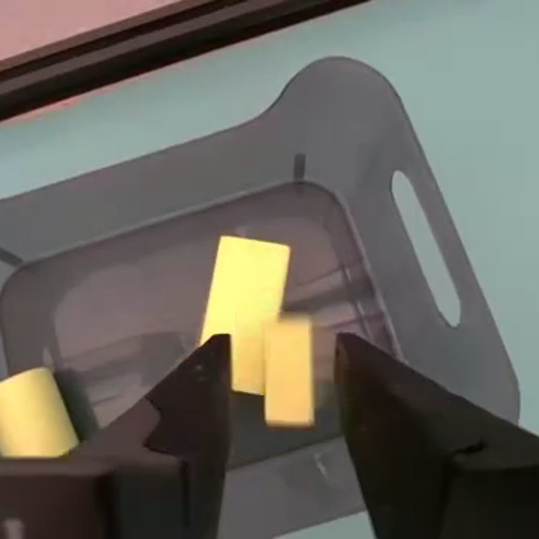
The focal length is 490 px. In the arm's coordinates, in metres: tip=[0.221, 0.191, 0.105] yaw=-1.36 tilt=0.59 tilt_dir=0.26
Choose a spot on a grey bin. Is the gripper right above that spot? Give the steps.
Grey bin: pixel (416, 255)
Spot straight below the gripper: (272, 376)
Gap right in the picture ≈ 0.069 m
Gap up in the picture ≈ 0.055 m
Picture right, in the arm's axes = (cos(yaw), sin(yaw)) = (cos(-1.36), sin(-1.36)) = (0.209, -0.978)
Picture up, in the arm's axes = (-sin(yaw), cos(yaw)) = (0.978, 0.209)
Move = gap right × picture right + gap up × picture up = 0.069 × (0.209, -0.978) + 0.055 × (0.978, 0.209) = (0.068, -0.056) m
Target = tip + move = (0.221, 0.191) + (0.068, -0.056) = (0.289, 0.135) m
Distance to move = √(0.068² + (-0.056)²) = 0.088 m
Lined up (within 0.02 m)? 0.088 ≥ 0.02, so no
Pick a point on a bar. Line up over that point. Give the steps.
Bar: pixel (246, 307)
Spot straight below the gripper: (272, 376)
Gap right in the picture ≈ -0.011 m
Gap up in the picture ≈ 0.026 m
Picture right, in the arm's axes = (cos(yaw), sin(yaw)) = (cos(-1.36), sin(-1.36)) = (0.209, -0.978)
Picture up, in the arm's axes = (-sin(yaw), cos(yaw)) = (0.978, 0.209)
Move = gap right × picture right + gap up × picture up = -0.011 × (0.209, -0.978) + 0.026 × (0.978, 0.209) = (0.023, 0.016) m
Target = tip + move = (0.221, 0.191) + (0.023, 0.016) = (0.244, 0.207) m
Distance to move = √(0.023² + 0.016²) = 0.028 m
Lined up before moving (within 0.02 m)? 0.028 ≥ 0.02, so no
